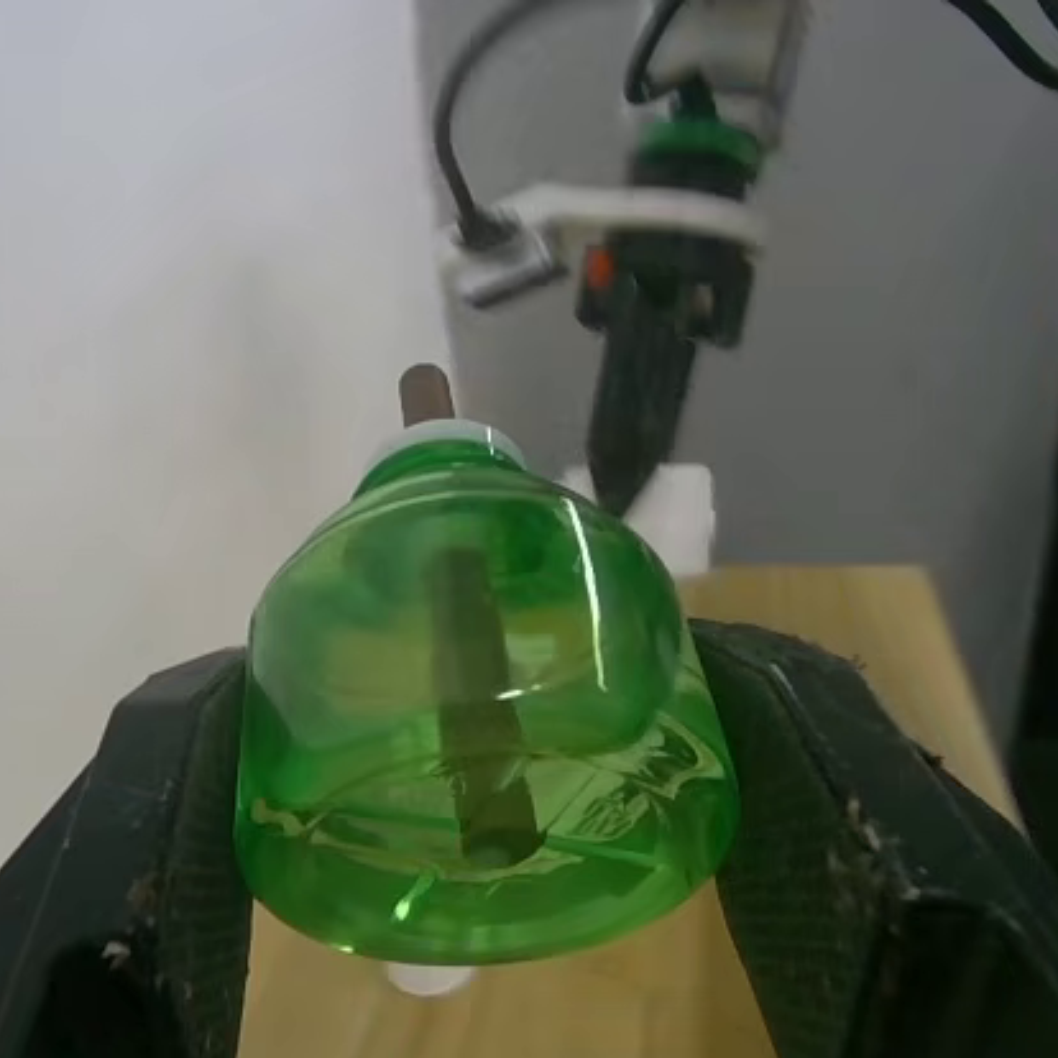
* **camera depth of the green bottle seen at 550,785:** 8 centimetres.
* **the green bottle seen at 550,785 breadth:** 4 centimetres.
